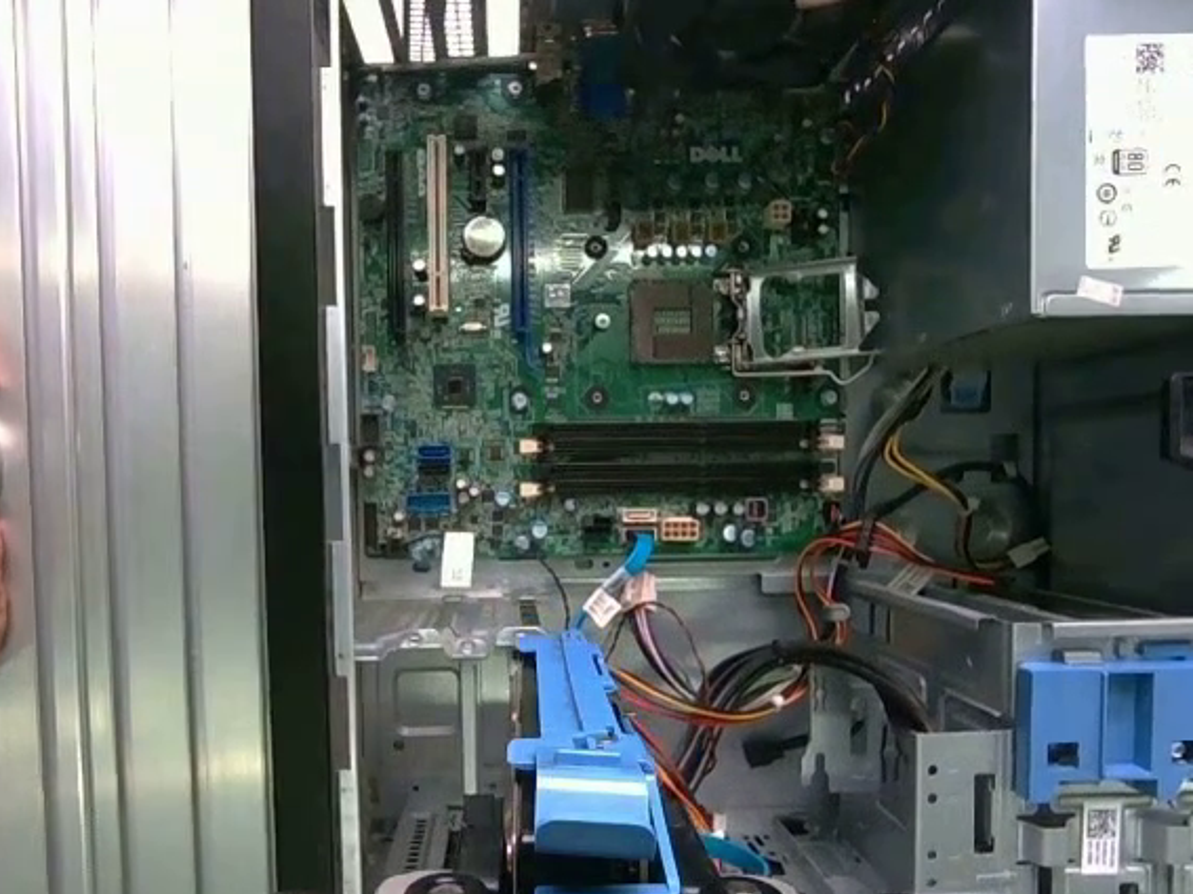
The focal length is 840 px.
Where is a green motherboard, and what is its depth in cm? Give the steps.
Position in the image: (554, 404)
Edges: (597, 116), (597, 554)
Size in pixels = 554 - 116 = 438 px
Actual size ≈ 21.8 cm
Depth = focal length · actual size / size in pixels = 840 · 21.8 / 438 = 41.8 cm
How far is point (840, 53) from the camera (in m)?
0.338
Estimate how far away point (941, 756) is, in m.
0.282
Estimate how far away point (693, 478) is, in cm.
41.5
